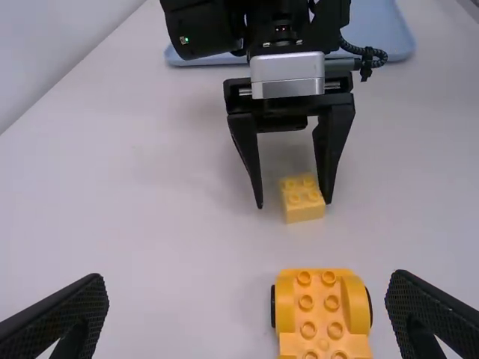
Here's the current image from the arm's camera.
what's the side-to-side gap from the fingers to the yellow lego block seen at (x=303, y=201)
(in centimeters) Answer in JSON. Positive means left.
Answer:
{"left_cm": -5}
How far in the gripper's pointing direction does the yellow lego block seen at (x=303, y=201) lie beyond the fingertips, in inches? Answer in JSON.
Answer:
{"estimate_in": 5}
